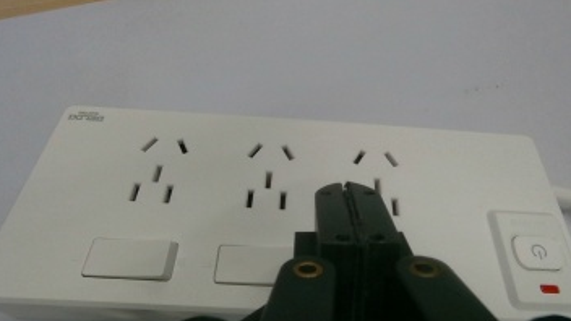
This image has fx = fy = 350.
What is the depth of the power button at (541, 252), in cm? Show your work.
True size ≈ 1.8 cm
Opposite edges: (515, 252), (562, 252)
Size in the image = 562 − 515 = 47 px
Depth = focal length × true size / size in the image = 350 × 1.8 / 47 = 13.4 cm
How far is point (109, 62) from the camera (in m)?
0.206
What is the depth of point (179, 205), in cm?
13.3
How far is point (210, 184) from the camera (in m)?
0.138
